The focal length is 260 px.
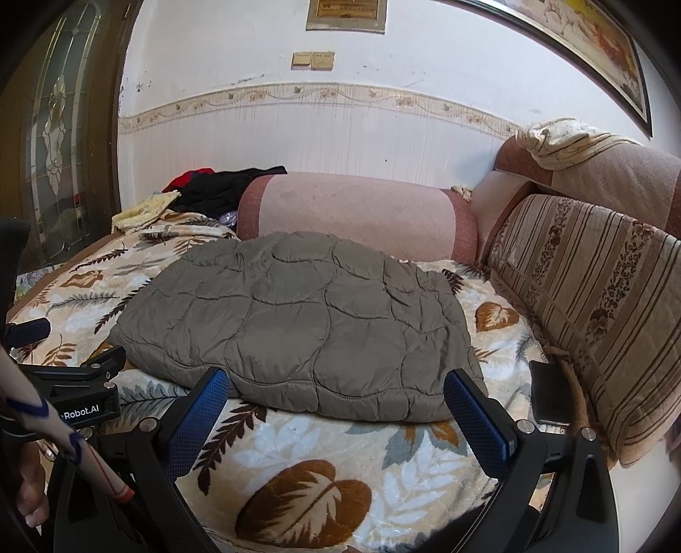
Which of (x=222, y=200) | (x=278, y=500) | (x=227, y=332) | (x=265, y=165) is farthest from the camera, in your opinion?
(x=265, y=165)

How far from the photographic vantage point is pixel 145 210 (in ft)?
2.670

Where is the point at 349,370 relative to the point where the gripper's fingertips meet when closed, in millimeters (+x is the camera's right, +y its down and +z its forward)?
(13, 43, 135)

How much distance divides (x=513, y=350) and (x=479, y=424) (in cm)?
45.8

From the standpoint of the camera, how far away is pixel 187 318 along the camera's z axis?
296mm

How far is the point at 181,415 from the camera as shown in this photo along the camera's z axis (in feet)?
0.236

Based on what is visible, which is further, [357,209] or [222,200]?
[222,200]

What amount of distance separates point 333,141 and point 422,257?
1.889 feet

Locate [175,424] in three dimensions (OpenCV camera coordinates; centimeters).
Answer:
(-5.4, 4.4, 6.7)

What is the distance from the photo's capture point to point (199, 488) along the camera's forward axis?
0.627 feet

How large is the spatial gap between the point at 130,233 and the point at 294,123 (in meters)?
0.765

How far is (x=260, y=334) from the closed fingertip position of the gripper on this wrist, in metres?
0.170

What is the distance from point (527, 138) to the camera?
470 millimetres

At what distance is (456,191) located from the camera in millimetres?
912

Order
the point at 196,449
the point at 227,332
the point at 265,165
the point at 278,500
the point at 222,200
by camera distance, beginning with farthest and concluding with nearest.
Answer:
the point at 265,165 > the point at 222,200 > the point at 227,332 > the point at 278,500 > the point at 196,449

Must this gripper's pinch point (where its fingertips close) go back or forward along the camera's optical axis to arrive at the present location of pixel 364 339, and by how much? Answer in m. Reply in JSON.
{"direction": "forward", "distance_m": 0.162}

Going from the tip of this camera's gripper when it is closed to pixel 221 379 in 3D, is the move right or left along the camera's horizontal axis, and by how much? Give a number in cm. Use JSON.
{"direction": "left", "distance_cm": 5.2}

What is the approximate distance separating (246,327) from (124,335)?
19.6 centimetres

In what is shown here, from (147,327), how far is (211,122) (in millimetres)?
1040

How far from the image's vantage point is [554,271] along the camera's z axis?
1.501ft

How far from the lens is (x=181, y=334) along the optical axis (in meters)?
0.280

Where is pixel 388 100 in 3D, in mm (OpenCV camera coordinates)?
(203, -756, 804)

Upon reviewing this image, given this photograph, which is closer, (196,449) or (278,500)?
(196,449)

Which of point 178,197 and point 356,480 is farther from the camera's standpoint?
point 178,197

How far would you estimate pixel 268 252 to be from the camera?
1.356 ft

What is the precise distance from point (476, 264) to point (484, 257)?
1.60 inches

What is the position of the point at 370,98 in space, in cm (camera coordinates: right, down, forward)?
(13.5, -76.1, 80.8)
